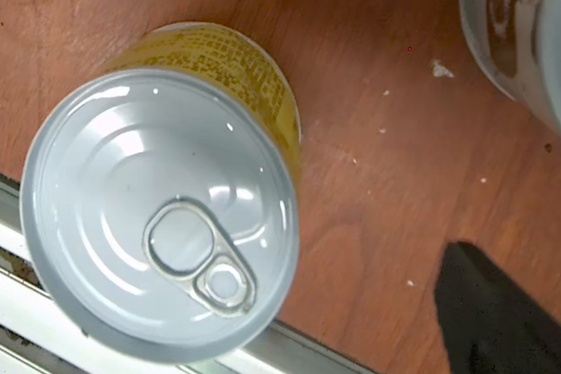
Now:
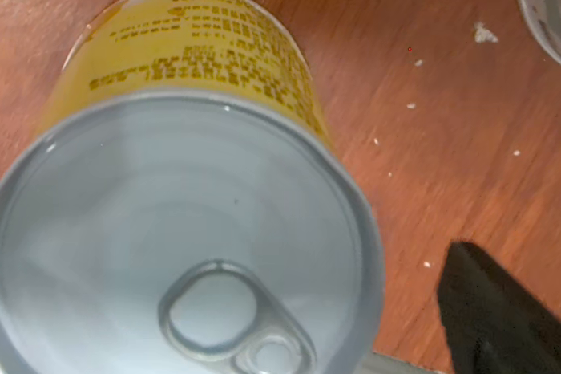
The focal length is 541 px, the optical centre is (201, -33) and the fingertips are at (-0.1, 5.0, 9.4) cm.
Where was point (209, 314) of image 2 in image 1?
[178, 243]
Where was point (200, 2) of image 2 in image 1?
[199, 31]
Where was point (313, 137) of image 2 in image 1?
[246, 111]
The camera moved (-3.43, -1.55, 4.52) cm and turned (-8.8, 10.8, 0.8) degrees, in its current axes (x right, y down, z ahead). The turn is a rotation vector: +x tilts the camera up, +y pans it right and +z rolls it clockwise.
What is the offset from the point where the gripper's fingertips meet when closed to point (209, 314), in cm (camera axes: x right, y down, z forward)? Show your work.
In image 1: (178, 243)
Lens distortion: small
With the camera's turn undone = (178, 243) rotated by (8.8, -10.8, -0.8) degrees = (82, 151)
Parallax in y = 151 − 314 = -163 px
Pixels from centre = 151 − (-33) = 184 px
Depth = (focal length × move down − pixels from centre × move ahead) / parallax = (541 × (-1.55) − 184 × 4.52) / (-163) = (-838.55 − 831.68) / (-163) = -1670.23 / (-163) = 10.2 cm
Right of the camera ≈ 0.2 cm
Down from the camera ≈ 6.1 cm
Offset = (right, down, depth) − fingertips = (0.2, 6.1, 10.2) − (-0.1, 5.0, 9.4) = (0.3, 1.1, 0.8) cm
If I closed now, would that point be between the fingertips? maybe
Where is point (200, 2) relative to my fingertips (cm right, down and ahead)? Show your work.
In image 1: (199, 31)
Lens distortion: small
With the camera's turn undone = (199, 31) rotated by (8.8, -10.8, -0.8) degrees = (96, -51)
Parallax in x = 96 − 200 = -104 px
Pixels from centre = 96 − 201 = -105 px
Depth = (focal length × move right − pixels from centre × move ahead) / parallax = (541 × (-3.43) − (-105) × 4.52) / (-104) = (-1855.63 − (-474.6)) / (-104) = -1381.03 / (-104) = 13.3 cm
Right of the camera = (x − centre x) × depth / focal length = (200 − 201) × 13.3 / 541 = 0.0 cm
Down from the camera = (y − centre y) × depth / focal length = (2 − (-33)) × 13.3 / 541 = 0.9 cm
Offset = (right, down, depth) − fingertips = (0.0, 0.9, 13.3) − (-0.1, 5.0, 9.4) = (0.1, -4.1, 3.9) cm
If I closed now, would that point be between the fingertips? no
